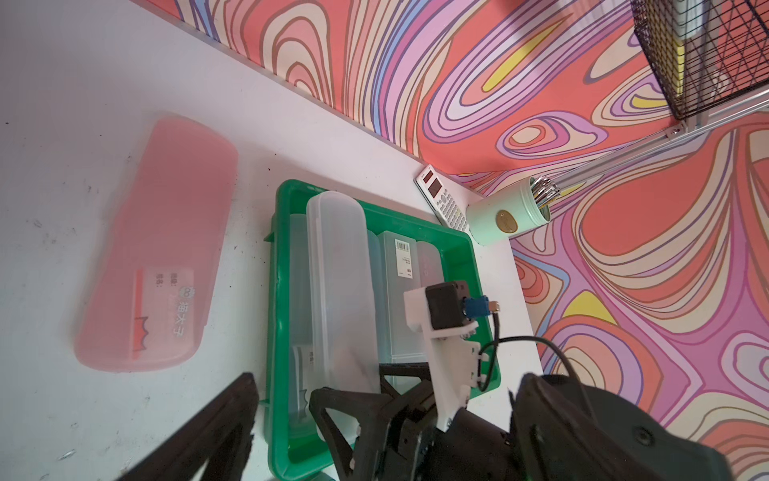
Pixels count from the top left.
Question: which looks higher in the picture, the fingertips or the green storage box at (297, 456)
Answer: The fingertips are higher in the picture.

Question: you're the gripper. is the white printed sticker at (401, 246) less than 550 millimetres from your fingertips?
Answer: yes

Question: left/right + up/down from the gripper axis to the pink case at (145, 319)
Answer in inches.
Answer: The sideways and vertical offset from the gripper's axis to the pink case at (145, 319) is 7.3 inches left and 2.3 inches down.

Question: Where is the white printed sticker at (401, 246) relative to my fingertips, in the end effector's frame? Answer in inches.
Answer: The hand-frame displacement from the fingertips to the white printed sticker at (401, 246) is 1.0 inches right, 4.5 inches down and 12.0 inches forward.

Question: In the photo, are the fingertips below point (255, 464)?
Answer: No.

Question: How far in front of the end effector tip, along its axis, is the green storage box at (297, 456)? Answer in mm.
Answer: Counting only the direction the gripper points, the green storage box at (297, 456) is ahead of the jaw tips by 57 millimetres.

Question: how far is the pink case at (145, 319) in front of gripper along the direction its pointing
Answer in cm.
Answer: The axial distance from the jaws to the pink case at (145, 319) is 9.5 centimetres.

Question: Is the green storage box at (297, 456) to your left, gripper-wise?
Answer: yes

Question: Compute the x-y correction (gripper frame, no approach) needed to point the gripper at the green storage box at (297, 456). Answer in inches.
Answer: The alignment correction needed for the green storage box at (297, 456) in the end effector's frame is 2.8 inches left and 6.3 inches down.

